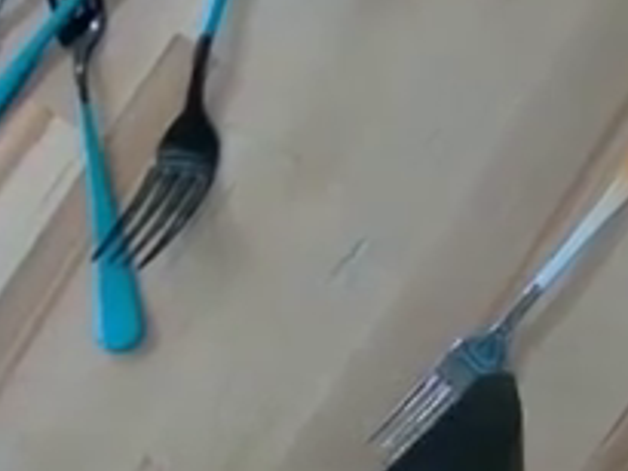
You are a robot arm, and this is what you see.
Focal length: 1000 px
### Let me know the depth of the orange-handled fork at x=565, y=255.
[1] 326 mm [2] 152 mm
1

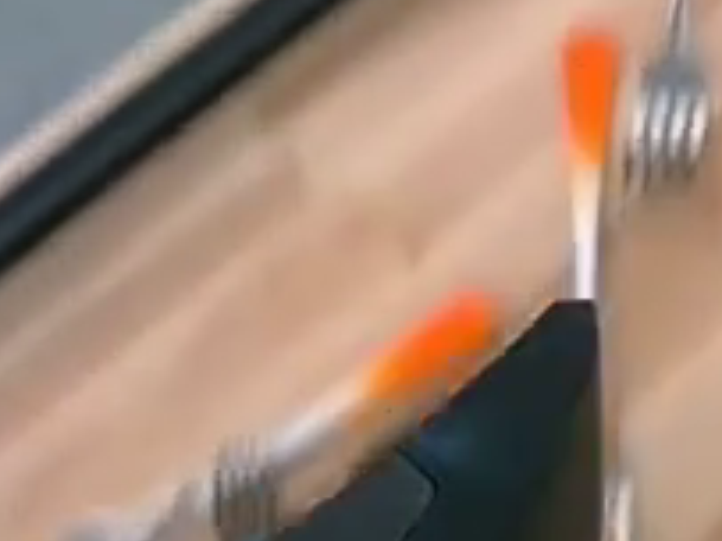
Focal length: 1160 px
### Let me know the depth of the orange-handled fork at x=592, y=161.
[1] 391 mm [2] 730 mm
1

